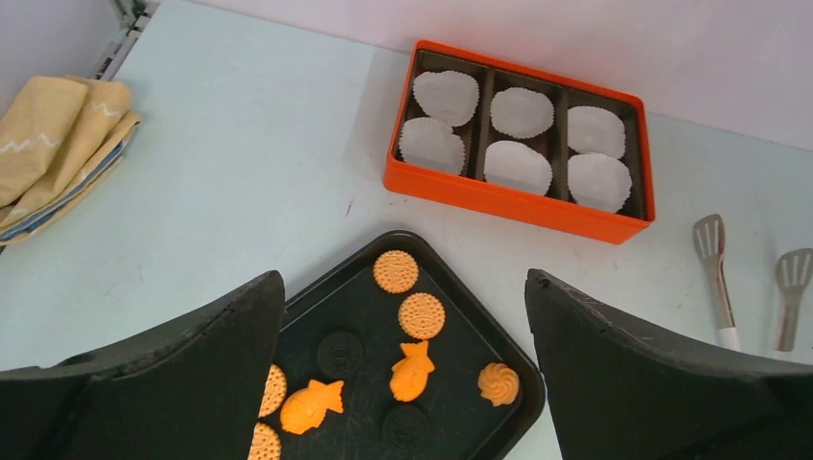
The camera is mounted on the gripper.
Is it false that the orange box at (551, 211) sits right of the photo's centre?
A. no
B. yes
A
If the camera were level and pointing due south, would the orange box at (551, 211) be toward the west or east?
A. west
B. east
A
